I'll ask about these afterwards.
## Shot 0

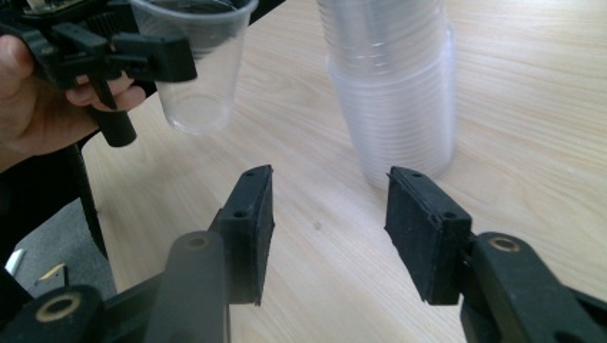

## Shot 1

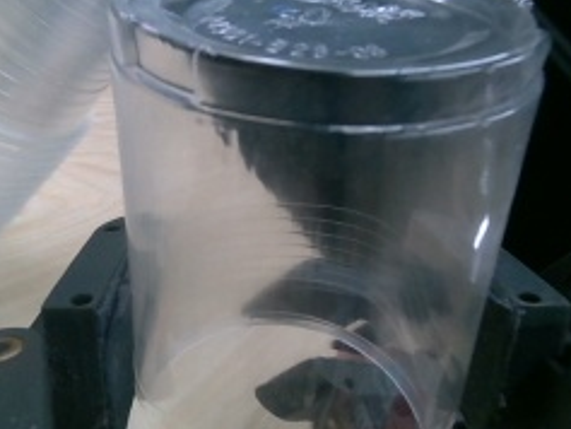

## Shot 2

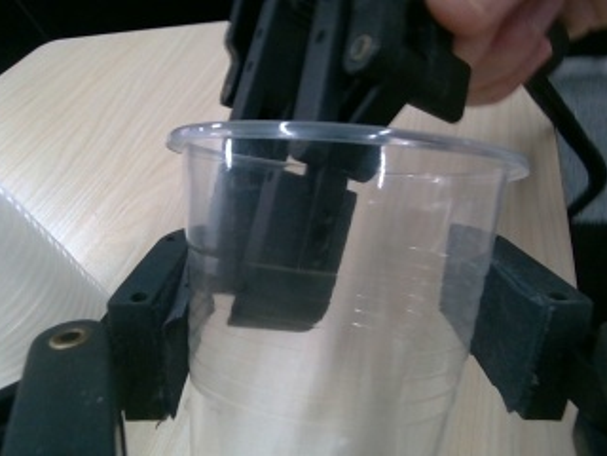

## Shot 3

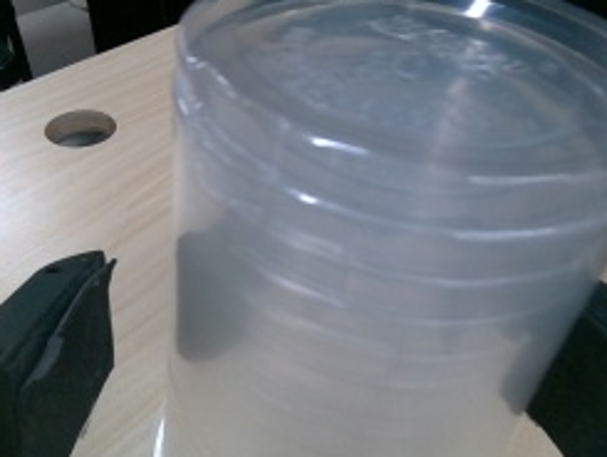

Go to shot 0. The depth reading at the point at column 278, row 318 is 19.3 cm.
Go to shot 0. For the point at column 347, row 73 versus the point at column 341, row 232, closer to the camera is the point at column 347, row 73.
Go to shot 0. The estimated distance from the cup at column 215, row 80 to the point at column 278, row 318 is 15.1 cm.
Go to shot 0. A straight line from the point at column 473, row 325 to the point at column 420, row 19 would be 12.7 cm long.
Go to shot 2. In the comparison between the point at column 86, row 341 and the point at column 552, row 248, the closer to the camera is the point at column 86, row 341.
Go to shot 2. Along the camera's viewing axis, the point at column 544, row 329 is 7.0 cm out.
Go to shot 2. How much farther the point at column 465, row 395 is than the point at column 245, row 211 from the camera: 9.7 cm.
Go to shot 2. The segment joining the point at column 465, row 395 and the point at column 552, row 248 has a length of 8.5 cm.
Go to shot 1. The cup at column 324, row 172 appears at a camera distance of 5.7 cm.
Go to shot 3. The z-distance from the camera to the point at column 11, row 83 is 95.1 cm.
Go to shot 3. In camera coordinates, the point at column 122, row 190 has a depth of 32.7 cm.
